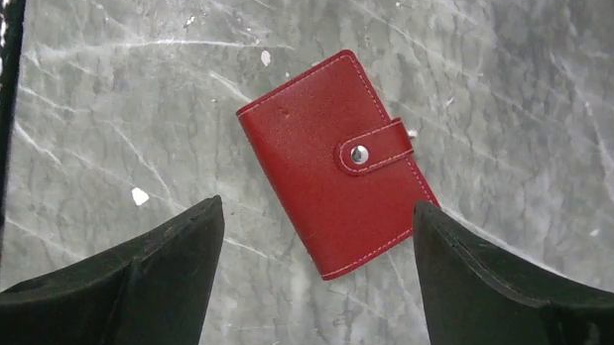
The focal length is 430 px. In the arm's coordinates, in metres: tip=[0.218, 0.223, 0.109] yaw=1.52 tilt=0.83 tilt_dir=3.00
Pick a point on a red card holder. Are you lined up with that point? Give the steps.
Red card holder: pixel (331, 145)
Spot straight below the gripper: (308, 185)
Gap right in the image: about 0.013 m
Gap up in the image: about 0.022 m
Image right, in the arm's axes = (cos(yaw), sin(yaw)) = (cos(1.52), sin(1.52)) = (0.051, 0.999)
Image up, in the arm's axes = (-sin(yaw), cos(yaw)) = (-0.999, 0.051)
Move = gap right * image right + gap up * image up = 0.013 * (0.051, 0.999) + 0.022 * (-0.999, 0.051) = (-0.021, 0.014) m
New position = tip + move = (0.218, 0.223) + (-0.021, 0.014) = (0.197, 0.237) m
Length of the move = sqrt((-0.021)^2 + 0.014^2) = 0.025 m
Lined up (within 0.02 m)? 0.025 >= 0.02, so no
